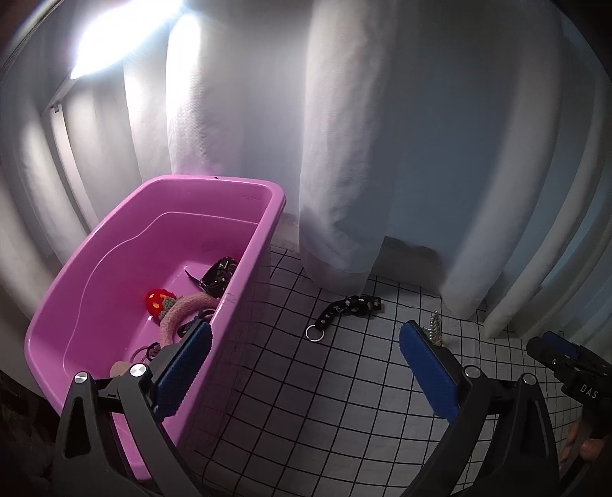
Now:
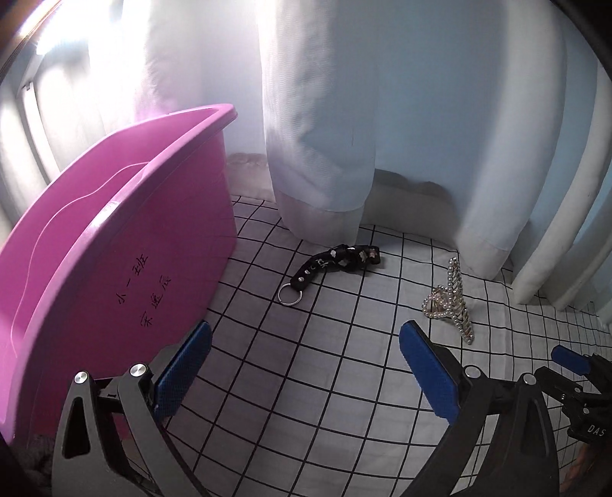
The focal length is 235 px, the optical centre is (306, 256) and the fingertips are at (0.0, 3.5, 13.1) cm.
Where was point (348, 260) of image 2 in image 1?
[358, 308]
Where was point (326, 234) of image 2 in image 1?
[341, 287]
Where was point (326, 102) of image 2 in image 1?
[357, 202]
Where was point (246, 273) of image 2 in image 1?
[279, 315]
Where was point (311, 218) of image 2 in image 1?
[331, 275]
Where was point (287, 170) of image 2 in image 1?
[316, 239]
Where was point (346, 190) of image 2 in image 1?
[361, 258]
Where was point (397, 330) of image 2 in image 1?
[393, 359]
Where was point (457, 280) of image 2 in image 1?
[437, 324]
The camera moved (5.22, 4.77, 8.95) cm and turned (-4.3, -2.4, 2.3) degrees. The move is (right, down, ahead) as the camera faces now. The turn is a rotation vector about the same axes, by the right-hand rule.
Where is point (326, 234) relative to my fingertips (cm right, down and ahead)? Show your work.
In image 1: (341, 287)
Lens distortion: small
With the camera's turn undone = (341, 287) rotated by (4.3, 2.4, -2.3) degrees = (352, 268)
Shift in y = 268 - 234 = 34 px
Pixels from centre = 268 - 256 = 12 px
Depth = (focal length * move down - pixels from centre * move ahead) / shift = (235 * 4.77 - 12 * 8.95) / 34 = (1120.95 - 107.4) / 34 = 1013.55 / 34 = 29.8 cm
Right of the camera = (x - centre x) * depth / focal length = (326 - 306) * 29.8 / 235 = 2.5 cm
Down from the camera = (y - centre y) * depth / focal length = (234 - 256) * 29.8 / 235 = -2.8 cm
From the fingertips = (right, down, depth) - fingertips = (2.5, -2.8, 29.8) - (0.0, 3.5, 13.1) = (2.5, -6.3, 16.7) cm
Between the fingers? no
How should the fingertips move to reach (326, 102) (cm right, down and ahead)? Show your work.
In image 1: (357, 202)
Lens distortion: too large to triangulate
Depth by eye: about 17.5 cm
Right of the camera: about 1.7 cm
Down from the camera: about -13.7 cm
From the fingertips = (right, down, depth) - fingertips = (1.7, -13.7, 17.5) - (0.0, 3.5, 13.1) = (1.7, -17.2, 4.4) cm
Between the fingers? no
